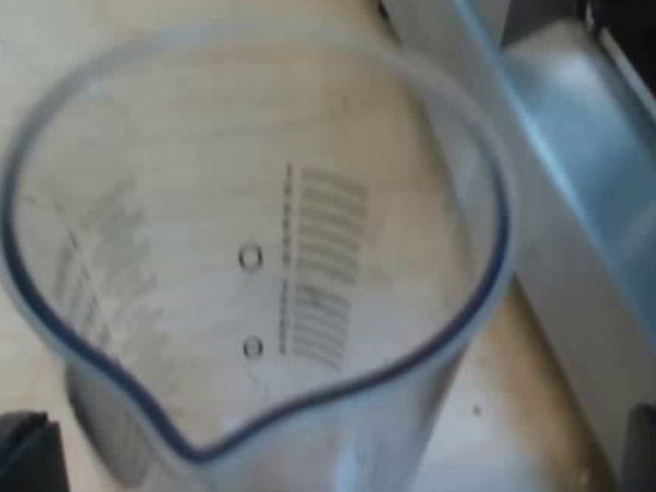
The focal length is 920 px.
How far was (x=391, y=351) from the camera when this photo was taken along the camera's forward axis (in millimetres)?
214

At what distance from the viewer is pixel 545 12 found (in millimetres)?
203

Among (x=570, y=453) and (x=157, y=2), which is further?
(x=157, y=2)

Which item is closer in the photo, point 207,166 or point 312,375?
point 312,375

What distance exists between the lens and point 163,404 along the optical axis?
0.657 ft

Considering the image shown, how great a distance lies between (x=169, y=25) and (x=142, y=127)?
1.87 inches

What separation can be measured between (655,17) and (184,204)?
119 millimetres

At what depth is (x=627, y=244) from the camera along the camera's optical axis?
172 millimetres

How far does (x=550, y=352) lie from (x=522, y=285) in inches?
0.85

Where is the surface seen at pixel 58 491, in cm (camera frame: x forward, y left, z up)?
(11.5, 3.4, -3.1)

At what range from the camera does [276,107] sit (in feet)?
0.87

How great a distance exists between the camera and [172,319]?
0.703 feet

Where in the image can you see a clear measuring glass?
[264, 293]

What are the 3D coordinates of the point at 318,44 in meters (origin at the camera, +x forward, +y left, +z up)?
(0.284, 0.003, 0.061)

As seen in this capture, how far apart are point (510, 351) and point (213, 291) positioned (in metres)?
0.07

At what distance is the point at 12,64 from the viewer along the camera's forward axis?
267mm

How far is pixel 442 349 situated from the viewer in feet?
0.69

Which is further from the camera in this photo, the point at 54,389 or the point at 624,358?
the point at 54,389
